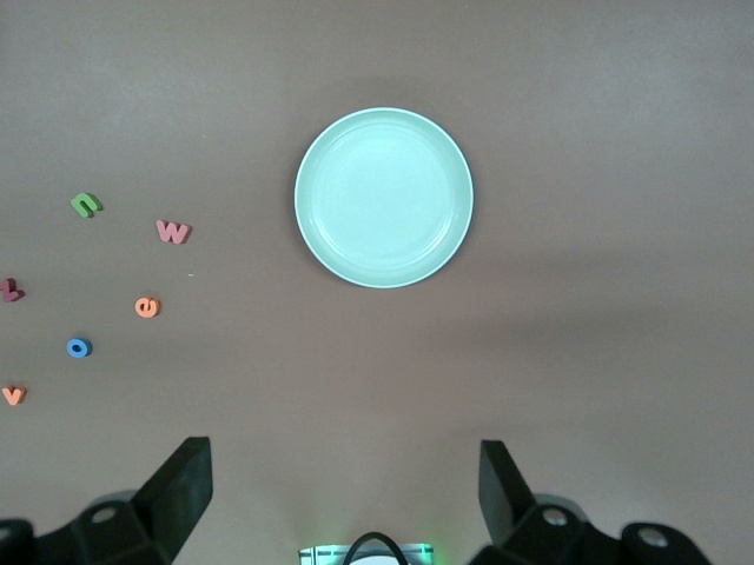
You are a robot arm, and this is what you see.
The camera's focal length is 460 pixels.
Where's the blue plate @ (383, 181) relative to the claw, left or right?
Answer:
The answer is right.
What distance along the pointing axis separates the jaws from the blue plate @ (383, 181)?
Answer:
Looks like 374 mm.
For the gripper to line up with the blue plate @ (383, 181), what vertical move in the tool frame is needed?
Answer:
Moving 134 mm up aligns it.
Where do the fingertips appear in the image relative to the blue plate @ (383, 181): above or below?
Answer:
The fingertips appear below the blue plate @ (383, 181) in the image.
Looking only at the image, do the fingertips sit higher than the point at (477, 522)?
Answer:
Yes.
